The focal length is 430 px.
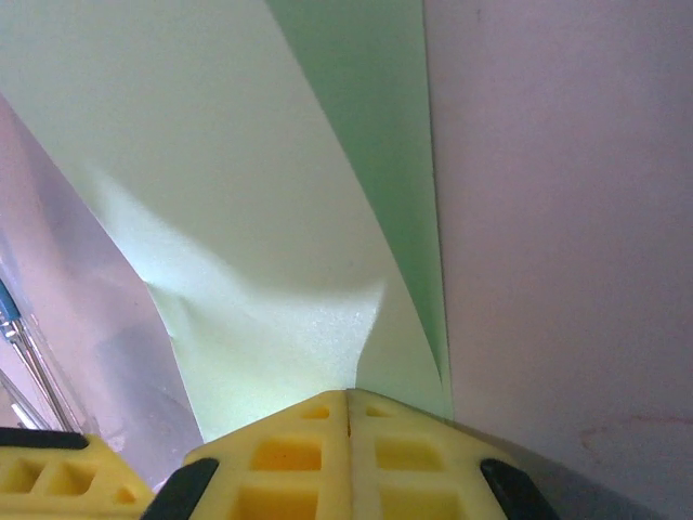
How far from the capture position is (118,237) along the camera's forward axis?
0.140 metres

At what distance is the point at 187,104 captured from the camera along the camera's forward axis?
9.1 centimetres

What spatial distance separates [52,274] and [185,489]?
0.689 feet

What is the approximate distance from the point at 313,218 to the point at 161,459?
0.621 feet

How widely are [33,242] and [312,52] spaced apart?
223 millimetres

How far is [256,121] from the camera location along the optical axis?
8.0 centimetres

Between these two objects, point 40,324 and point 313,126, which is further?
point 40,324

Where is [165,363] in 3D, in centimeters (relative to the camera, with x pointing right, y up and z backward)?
(-6.7, -3.9, -15.8)

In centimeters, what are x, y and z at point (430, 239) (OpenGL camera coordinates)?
(1.3, 0.3, -6.6)

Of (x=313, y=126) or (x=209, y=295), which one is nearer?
(x=313, y=126)

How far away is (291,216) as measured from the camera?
83mm

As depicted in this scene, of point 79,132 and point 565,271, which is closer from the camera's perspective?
point 565,271

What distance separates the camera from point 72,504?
10.7cm

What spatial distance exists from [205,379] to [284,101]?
10.0 cm

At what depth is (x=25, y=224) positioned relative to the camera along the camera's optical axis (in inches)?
8.63

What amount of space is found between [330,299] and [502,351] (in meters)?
0.034

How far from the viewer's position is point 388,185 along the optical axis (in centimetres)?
6.7

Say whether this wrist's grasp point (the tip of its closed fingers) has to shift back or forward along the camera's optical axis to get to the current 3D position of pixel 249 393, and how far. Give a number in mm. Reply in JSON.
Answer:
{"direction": "forward", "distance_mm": 28}

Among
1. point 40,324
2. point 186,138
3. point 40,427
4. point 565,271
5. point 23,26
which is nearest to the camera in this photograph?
point 565,271

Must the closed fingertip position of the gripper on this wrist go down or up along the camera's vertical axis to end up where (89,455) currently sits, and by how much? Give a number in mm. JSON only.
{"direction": "down", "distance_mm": 23}

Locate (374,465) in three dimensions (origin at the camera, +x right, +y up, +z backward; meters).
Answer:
(0.004, -0.030, -0.062)

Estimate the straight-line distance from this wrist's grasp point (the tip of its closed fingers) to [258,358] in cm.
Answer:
3.0

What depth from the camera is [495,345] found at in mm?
65

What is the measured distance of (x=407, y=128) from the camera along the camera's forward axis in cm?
6.2

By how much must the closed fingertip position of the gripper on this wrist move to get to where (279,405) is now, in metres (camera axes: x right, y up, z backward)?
(-0.019, -0.005, -0.019)

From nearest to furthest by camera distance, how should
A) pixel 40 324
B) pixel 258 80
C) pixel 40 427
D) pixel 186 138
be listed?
pixel 258 80, pixel 186 138, pixel 40 324, pixel 40 427

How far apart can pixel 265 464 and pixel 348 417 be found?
0.016 metres
